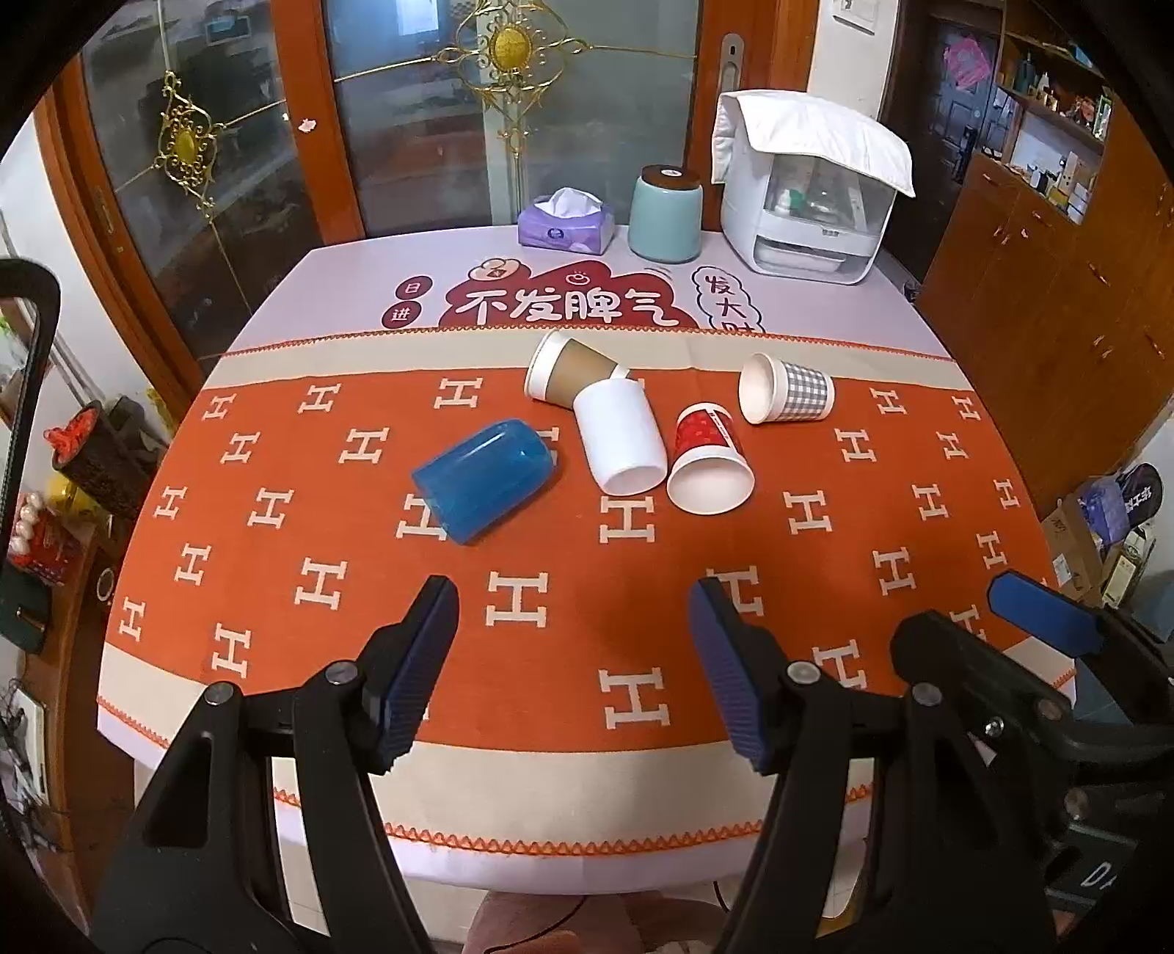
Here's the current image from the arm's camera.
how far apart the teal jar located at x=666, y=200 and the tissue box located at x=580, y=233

Around 14.2 cm.

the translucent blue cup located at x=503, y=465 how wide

Around 6.8 cm.

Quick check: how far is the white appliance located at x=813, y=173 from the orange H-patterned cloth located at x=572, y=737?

Around 76.4 cm.

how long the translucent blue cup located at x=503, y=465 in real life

Around 10.7 cm.

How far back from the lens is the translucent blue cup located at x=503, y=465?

Around 35.8 cm.

